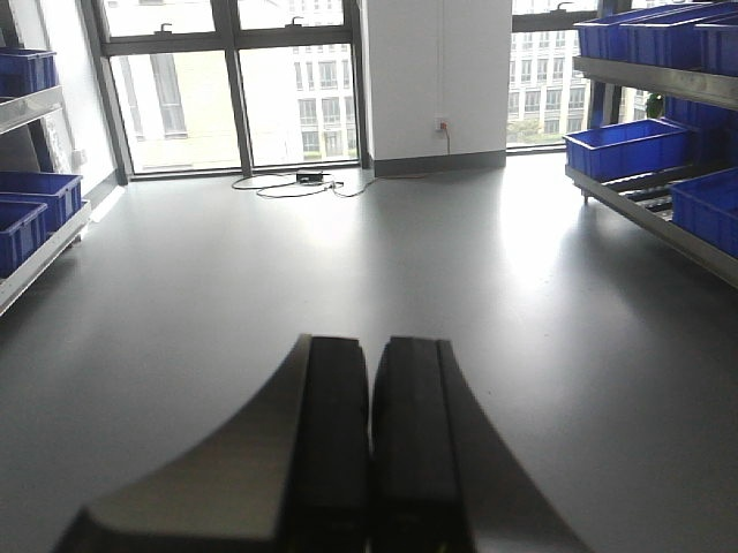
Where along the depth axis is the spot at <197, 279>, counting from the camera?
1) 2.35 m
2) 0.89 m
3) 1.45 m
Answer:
1
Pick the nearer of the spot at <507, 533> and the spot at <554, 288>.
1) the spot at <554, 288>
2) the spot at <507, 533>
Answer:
2
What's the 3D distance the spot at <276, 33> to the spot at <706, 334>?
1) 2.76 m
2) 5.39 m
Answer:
1
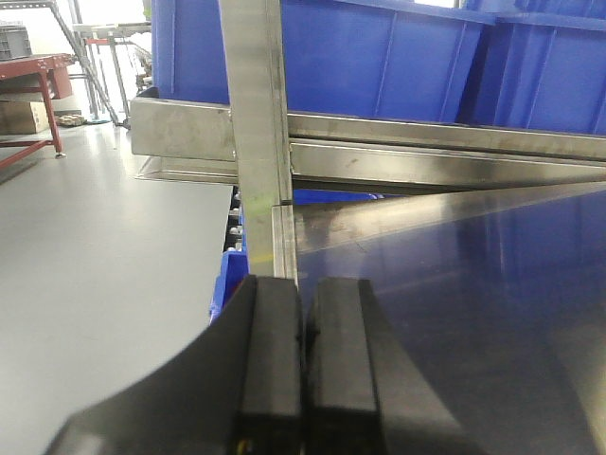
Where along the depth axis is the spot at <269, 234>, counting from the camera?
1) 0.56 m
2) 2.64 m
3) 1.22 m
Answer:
1
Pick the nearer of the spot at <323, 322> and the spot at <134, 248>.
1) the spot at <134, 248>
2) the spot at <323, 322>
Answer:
2
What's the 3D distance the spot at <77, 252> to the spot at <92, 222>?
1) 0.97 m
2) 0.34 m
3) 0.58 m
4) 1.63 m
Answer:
2
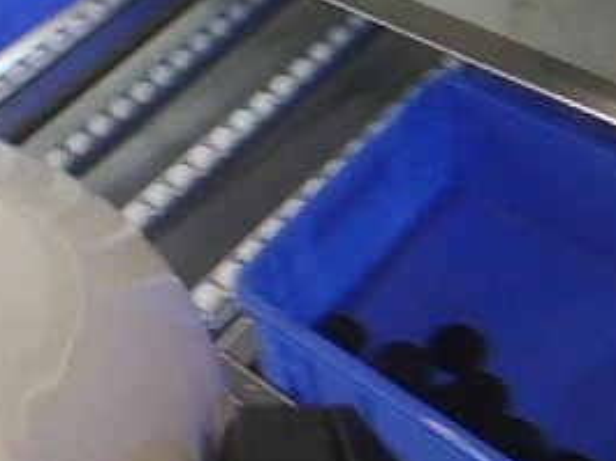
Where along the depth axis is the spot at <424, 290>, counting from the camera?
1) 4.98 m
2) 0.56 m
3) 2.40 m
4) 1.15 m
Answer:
4
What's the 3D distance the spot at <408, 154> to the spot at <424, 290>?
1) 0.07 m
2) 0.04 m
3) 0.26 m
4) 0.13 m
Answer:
4
